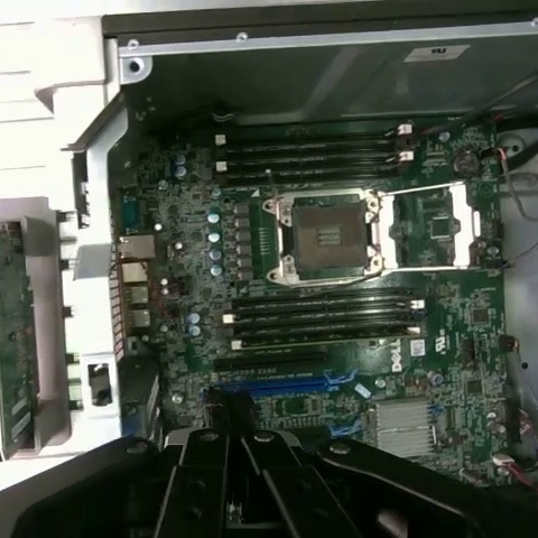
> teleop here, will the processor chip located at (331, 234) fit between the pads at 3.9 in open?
yes
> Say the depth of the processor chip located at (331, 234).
0.350 m
